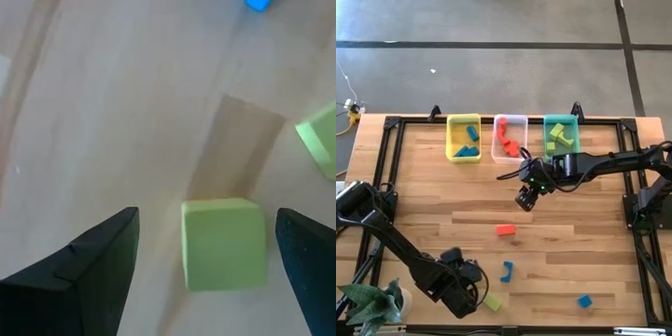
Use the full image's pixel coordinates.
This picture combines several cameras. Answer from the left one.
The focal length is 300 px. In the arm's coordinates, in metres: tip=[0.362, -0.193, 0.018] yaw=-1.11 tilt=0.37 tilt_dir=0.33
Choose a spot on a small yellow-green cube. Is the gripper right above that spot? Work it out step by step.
Small yellow-green cube: pixel (223, 244)
Going straight down, the gripper lands at: (213, 223)
Gap right in the picture ≈ 0.003 m
Gap up in the picture ≈ -0.007 m
Picture right, in the arm's axes = (cos(yaw), sin(yaw)) = (cos(-1.11), sin(-1.11)) = (0.445, -0.896)
Picture up, in the arm's axes = (-sin(yaw), cos(yaw)) = (0.896, 0.445)
Move = gap right × picture right + gap up × picture up = 0.003 × (0.445, -0.896) + (-0.007) × (0.896, 0.445) = (-0.005, -0.006) m
New position = tip + move = (0.362, -0.193) + (-0.005, -0.006) = (0.357, -0.199) m
Distance to move = √((-0.005)² + (-0.006)²) = 0.008 m
Lined up (within 0.02 m)? 0.008 < 0.02, so yes
